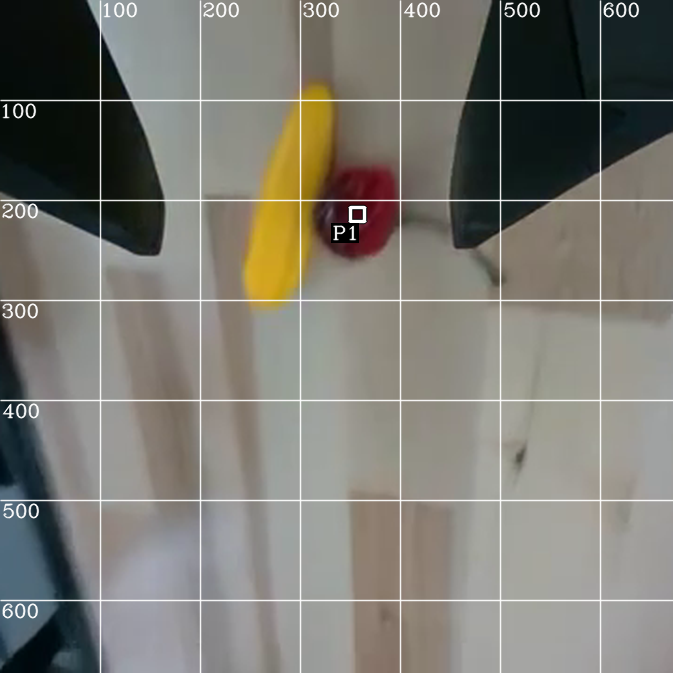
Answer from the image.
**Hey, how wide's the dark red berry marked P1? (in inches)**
0.8

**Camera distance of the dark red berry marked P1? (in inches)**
6.0

